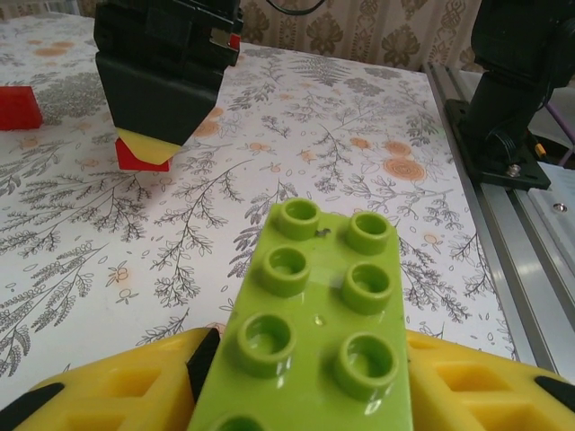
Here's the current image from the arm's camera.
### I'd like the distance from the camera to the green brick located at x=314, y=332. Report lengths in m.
Looks like 0.063 m.

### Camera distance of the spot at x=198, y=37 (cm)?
Depth: 16.9 cm.

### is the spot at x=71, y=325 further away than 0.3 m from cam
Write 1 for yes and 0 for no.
0

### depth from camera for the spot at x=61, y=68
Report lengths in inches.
Its depth is about 17.1 in.

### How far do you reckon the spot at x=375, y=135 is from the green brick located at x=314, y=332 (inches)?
Around 13.5 in.

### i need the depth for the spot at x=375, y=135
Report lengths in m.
Approximately 0.376 m.

